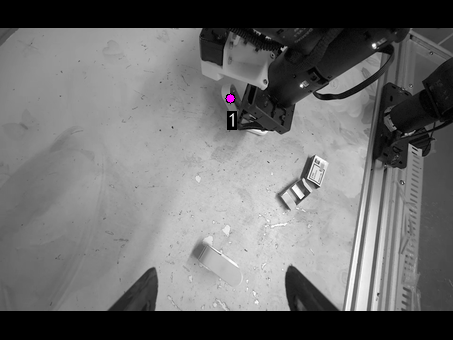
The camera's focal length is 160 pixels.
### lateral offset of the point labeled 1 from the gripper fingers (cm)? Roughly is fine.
right: 2

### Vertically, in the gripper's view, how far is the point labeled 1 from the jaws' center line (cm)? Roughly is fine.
up: 8

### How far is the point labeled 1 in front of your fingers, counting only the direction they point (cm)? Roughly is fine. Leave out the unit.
22

